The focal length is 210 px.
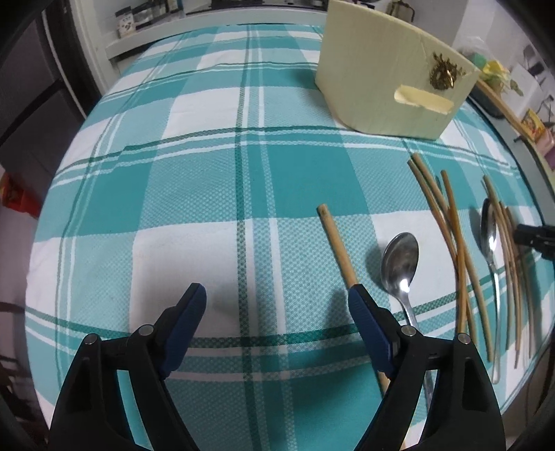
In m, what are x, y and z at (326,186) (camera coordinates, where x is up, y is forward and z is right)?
(0.033, 0.158, 0.039)

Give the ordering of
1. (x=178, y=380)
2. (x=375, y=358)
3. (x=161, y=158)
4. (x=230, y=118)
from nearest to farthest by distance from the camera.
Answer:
1. (x=375, y=358)
2. (x=178, y=380)
3. (x=161, y=158)
4. (x=230, y=118)

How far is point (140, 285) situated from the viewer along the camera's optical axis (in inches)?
4.70

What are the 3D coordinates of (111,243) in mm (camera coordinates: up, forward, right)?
(-11, 129, -127)

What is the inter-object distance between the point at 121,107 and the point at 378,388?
40.9 cm

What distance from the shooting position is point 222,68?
0.239 metres

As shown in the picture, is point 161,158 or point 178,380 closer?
point 178,380

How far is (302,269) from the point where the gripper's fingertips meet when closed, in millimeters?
20

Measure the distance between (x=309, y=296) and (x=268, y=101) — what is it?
0.197m

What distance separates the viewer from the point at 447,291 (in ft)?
0.410

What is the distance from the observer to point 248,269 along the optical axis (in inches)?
5.08

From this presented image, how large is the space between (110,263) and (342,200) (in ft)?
0.593

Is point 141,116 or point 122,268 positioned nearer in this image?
point 122,268

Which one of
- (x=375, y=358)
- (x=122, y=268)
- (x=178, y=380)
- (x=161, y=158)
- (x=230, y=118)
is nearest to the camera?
(x=375, y=358)

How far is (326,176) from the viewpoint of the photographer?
0.531ft

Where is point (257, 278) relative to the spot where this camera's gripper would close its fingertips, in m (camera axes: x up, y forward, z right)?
(0.005, -0.004, -0.011)

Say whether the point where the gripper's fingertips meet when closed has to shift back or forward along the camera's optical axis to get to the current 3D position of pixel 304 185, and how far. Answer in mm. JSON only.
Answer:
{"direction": "forward", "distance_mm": 26}

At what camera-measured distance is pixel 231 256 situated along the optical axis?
132mm

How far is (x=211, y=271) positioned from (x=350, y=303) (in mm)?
84

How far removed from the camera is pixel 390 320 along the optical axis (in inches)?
3.02

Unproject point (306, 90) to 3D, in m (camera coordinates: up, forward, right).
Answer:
(0.166, 0.216, 0.037)

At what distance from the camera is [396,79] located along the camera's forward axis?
0.414ft

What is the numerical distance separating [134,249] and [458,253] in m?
0.257

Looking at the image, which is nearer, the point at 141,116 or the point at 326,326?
the point at 326,326

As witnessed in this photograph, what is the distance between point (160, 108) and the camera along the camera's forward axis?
7.73 inches

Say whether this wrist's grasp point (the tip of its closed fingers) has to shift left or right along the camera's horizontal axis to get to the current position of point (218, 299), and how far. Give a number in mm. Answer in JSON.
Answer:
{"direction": "left", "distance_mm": 34}

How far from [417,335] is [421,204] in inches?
5.27
